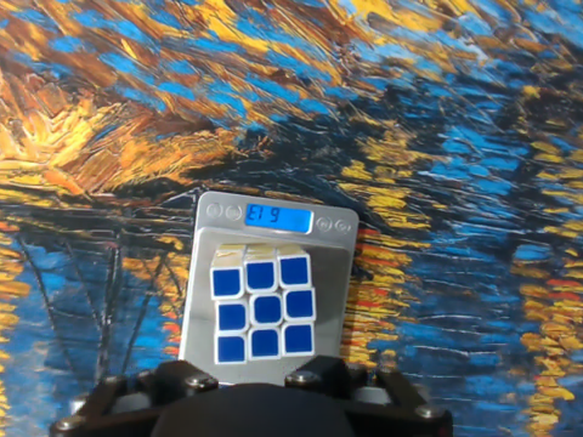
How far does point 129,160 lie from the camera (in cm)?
35.1

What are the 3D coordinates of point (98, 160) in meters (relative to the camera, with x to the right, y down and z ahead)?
(-0.124, -0.037, 0.348)

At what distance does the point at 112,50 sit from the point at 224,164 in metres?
0.100

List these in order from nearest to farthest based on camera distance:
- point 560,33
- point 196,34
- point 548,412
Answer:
point 196,34, point 560,33, point 548,412

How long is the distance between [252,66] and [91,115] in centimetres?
10.8

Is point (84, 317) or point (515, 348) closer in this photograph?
point (84, 317)

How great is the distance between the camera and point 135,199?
0.353 meters

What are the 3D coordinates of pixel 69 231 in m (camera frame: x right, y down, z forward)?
(-0.145, 0.008, 0.352)

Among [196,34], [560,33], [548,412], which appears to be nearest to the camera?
[196,34]

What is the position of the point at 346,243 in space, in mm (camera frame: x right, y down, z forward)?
(36, 16, 361)

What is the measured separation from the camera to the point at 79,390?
36.4 centimetres

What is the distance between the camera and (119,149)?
1.146 ft

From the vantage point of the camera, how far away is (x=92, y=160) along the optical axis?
1.141 feet

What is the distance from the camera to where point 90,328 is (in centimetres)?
36.0

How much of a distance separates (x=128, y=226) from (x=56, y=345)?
0.306ft

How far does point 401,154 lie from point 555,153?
4.09 inches

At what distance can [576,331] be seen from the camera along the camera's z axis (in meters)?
0.394

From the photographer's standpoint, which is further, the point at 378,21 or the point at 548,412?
the point at 548,412

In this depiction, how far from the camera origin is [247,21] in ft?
1.144

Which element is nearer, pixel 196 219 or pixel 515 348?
pixel 196 219

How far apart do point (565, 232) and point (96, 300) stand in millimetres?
318

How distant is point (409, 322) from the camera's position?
0.382m

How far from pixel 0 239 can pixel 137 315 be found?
10.1 centimetres
